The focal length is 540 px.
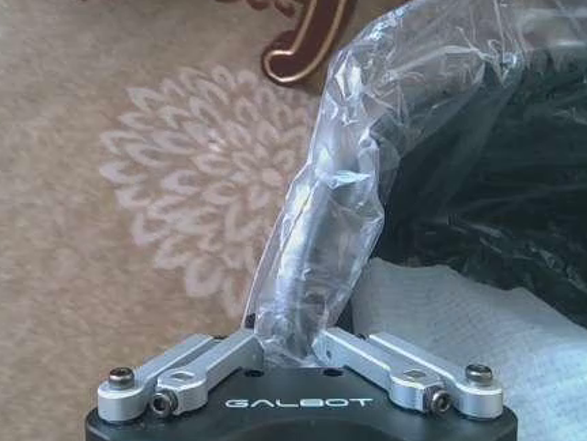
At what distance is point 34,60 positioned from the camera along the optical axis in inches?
26.31

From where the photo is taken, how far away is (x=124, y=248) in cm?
57.9

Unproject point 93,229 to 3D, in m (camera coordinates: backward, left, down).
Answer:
(-0.575, 0.220, 0.010)

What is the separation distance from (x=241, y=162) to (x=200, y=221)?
0.121m

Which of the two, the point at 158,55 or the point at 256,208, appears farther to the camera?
the point at 158,55

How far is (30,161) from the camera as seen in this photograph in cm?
58.6

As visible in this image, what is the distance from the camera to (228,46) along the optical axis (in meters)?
0.853

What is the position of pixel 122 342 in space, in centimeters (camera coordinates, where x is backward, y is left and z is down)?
(-52.3, 16.9, 12.0)

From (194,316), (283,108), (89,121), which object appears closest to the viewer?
(194,316)

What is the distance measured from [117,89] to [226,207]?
0.225 m

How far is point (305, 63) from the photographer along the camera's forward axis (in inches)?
31.88

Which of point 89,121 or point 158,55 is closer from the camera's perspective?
point 89,121

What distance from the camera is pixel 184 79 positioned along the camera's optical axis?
0.767 meters

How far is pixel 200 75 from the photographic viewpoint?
0.785 meters

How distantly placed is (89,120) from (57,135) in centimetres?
4.7

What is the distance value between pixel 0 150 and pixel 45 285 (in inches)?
6.93

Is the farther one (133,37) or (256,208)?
(133,37)

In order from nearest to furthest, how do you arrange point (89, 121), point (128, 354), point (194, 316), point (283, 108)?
point (128, 354) → point (194, 316) → point (89, 121) → point (283, 108)

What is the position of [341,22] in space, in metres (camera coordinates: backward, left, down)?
(-0.752, -0.068, -0.280)

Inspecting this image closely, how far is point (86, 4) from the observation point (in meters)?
0.769

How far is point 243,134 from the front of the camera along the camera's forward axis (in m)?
0.756

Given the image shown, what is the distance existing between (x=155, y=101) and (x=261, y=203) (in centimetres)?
20.6

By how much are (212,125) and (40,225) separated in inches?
11.04
